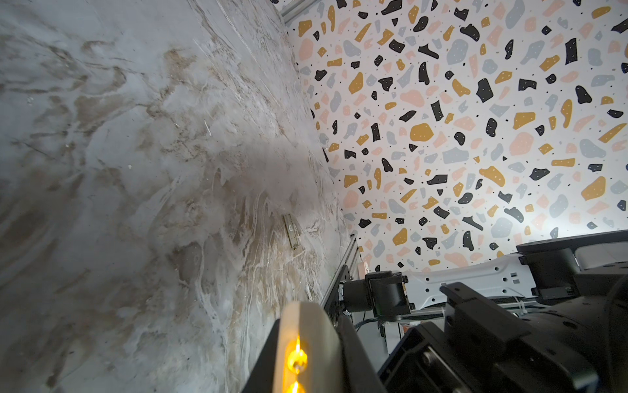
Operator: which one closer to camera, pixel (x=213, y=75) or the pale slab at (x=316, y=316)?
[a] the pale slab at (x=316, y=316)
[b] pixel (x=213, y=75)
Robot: [a]
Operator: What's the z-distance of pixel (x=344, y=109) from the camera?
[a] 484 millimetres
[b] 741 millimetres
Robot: [b]
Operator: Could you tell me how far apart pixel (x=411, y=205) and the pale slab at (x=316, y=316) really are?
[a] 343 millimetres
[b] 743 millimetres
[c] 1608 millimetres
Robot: [b]
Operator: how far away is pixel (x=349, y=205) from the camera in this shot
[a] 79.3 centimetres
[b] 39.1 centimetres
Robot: [a]
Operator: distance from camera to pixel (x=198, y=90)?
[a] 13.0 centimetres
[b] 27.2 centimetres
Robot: [b]
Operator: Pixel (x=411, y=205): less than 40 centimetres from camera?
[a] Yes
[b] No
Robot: [b]
